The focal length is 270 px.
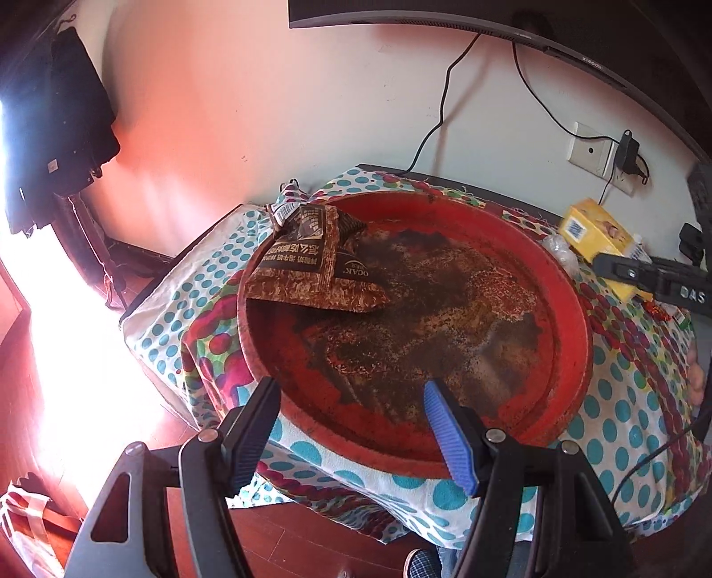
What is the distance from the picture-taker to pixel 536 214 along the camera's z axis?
0.394 m

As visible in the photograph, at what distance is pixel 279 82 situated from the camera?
0.429 metres

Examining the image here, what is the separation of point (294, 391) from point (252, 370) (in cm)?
4.1

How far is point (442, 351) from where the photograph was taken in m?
0.213

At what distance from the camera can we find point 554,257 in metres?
0.267

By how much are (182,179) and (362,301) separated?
906 millimetres

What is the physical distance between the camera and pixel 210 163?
65.4 cm

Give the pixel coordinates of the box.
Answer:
(592, 231)

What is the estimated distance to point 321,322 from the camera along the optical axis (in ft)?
0.764

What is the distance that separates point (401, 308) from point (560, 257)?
21.9 cm

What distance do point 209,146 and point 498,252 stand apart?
30.62 inches

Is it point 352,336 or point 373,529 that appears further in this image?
point 373,529

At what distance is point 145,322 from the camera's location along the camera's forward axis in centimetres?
41.2

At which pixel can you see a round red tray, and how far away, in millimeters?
(574,320), 200 millimeters

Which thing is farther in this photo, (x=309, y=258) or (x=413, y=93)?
(x=413, y=93)

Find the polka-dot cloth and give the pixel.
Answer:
(631, 400)

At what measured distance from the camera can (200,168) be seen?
0.679 meters

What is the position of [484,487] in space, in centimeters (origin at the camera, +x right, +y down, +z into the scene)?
(3.5, 4.7, 5.4)

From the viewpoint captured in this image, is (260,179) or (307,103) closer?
(307,103)

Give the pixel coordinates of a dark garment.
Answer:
(66, 133)

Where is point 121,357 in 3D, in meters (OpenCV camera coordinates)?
(-1.021, 0.220, 0.877)
